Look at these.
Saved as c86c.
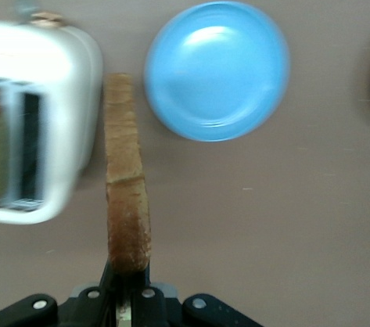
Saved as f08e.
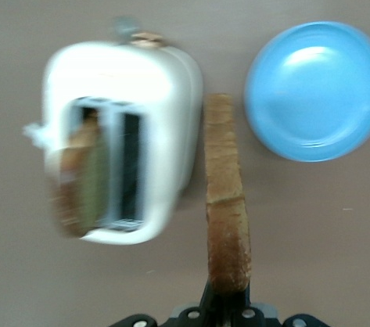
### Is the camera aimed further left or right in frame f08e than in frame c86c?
left

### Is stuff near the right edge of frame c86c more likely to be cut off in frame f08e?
yes

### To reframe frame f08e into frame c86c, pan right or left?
right

